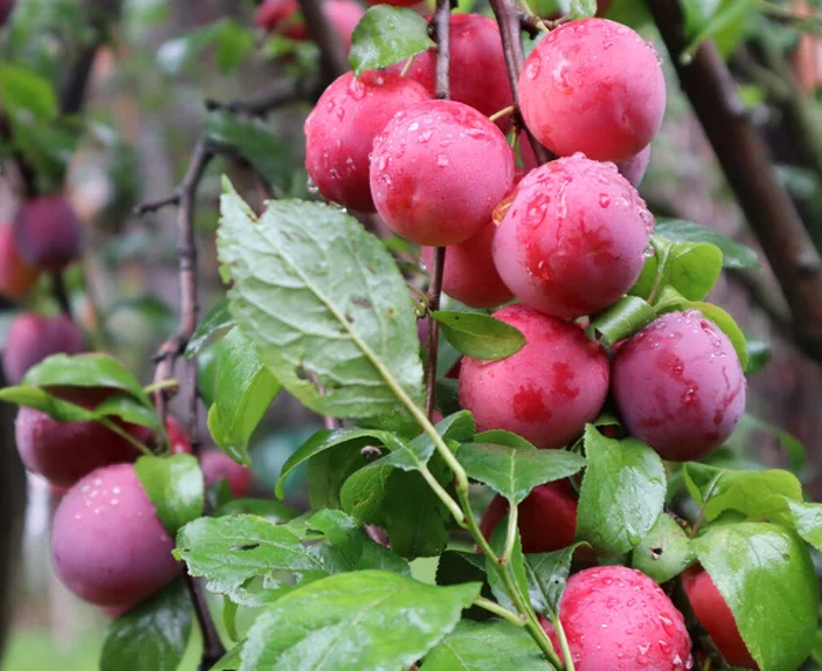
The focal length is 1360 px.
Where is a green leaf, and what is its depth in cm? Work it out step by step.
Pixel: (321, 306)
Edges: (228, 185), (400, 410)
Size in pixels = √((400 − 228)² + (410 − 185)²) = 283 px
True size ≈ 6.8 cm
Distance from the camera = focal length × true size ÷ size in pixels = 1360 × 6.8 ÷ 283 = 32.7 cm
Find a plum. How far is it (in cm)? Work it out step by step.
Pixel: (573, 237)
Edges: (529, 306), (615, 169)
Size in pixels = √((615 − 529)² + (306 − 169)²) = 162 px
True size ≈ 4.1 cm
Distance from the camera = focal length × true size ÷ size in pixels = 1360 × 4.1 ÷ 162 = 34.4 cm
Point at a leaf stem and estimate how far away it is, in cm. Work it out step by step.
Pixel: (510, 533)
Edges: (506, 563), (513, 503)
Size in pixels = √((513 − 506)² + (563 − 503)²) = 60 px
True size ≈ 1.5 cm
Distance from the camera = focal length × true size ÷ size in pixels = 1360 × 1.5 ÷ 60 = 34.0 cm
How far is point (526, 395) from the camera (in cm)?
35.4
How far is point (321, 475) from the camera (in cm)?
38.5
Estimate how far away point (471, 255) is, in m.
0.379
